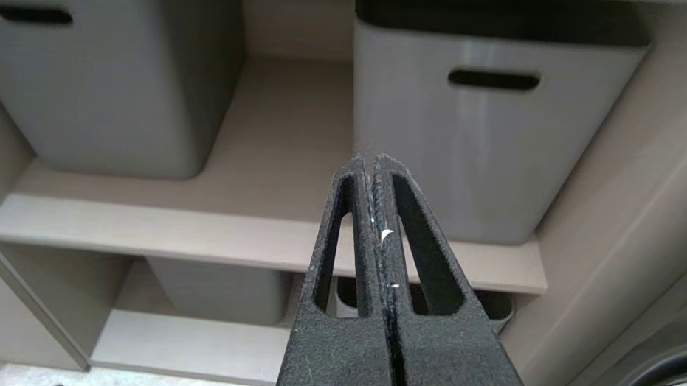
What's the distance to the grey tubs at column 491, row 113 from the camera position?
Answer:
Looks like 0.427 m.
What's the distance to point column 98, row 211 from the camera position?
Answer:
Looks like 0.609 m.
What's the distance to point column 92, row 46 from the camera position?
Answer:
Looks like 0.477 m.
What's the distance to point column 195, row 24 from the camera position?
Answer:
Looks like 0.564 m.
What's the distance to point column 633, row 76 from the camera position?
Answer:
Looks like 0.401 m.
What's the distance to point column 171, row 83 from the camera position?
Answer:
Looks like 0.524 m.
